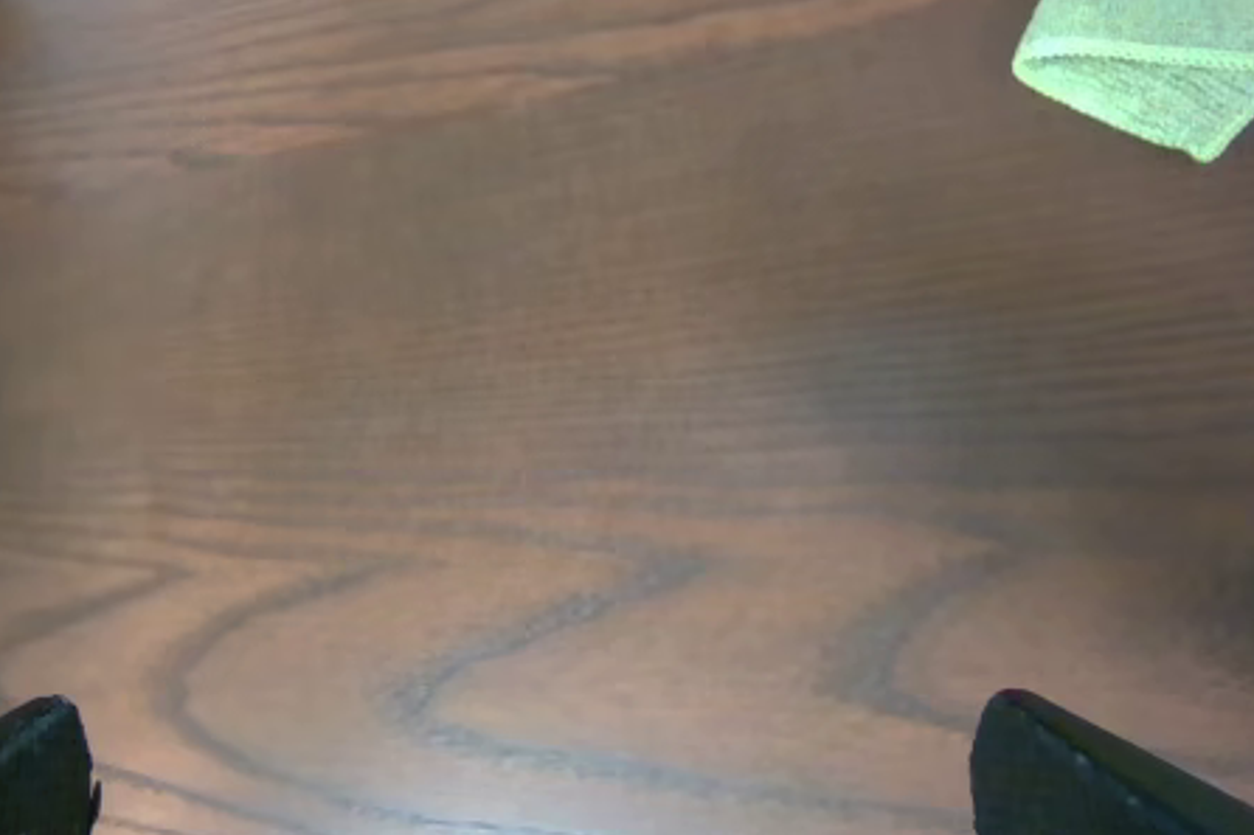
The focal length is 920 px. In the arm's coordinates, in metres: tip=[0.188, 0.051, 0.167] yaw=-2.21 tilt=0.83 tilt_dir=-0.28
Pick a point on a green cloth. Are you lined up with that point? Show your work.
Green cloth: pixel (1190, 15)
Where the gripper would land if it went straight down: (753, 756)
Error right in the image ~ 0.143 m
Error up in the image ~ 0.203 m
Image right, in the arm's axes = (cos(yaw), sin(yaw)) = (cos(-2.21), sin(-2.21)) = (-0.597, -0.803)
Image up, in the arm's axes = (-sin(yaw), cos(yaw)) = (0.803, -0.597)
Move = error right * image right + error up * image up = 0.143 * (-0.597, -0.803) + 0.203 * (0.803, -0.597) = (0.078, -0.236) m
Goal = tip + move = (0.188, 0.051) + (0.078, -0.236) = (0.266, -0.185) m
Distance to move = sqrt(0.078**2 + (-0.236)**2) = 0.249 m
Lined up (within 0.02 m)? 0.249 >= 0.02, so no
